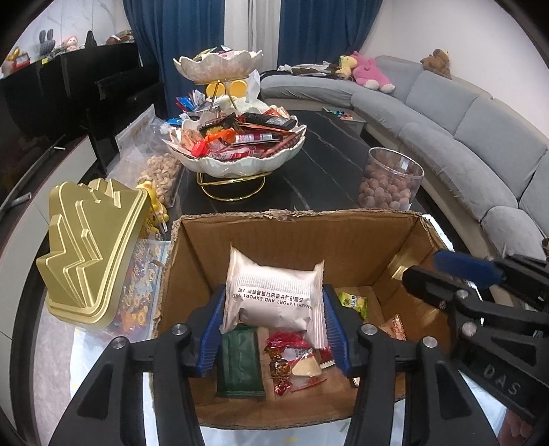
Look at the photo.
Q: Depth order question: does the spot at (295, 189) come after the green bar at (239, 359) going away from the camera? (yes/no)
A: Yes.
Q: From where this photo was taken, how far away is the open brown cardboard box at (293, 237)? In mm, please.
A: It's roughly 188 millimetres from the lens.
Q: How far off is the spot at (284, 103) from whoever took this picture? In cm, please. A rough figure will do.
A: Depth: 158 centimetres.
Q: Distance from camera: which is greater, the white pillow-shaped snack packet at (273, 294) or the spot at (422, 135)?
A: The more distant is the spot at (422, 135).
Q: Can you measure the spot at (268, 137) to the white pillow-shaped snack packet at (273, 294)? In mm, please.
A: Around 325 millimetres.
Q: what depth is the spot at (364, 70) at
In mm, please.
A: 1668 millimetres.
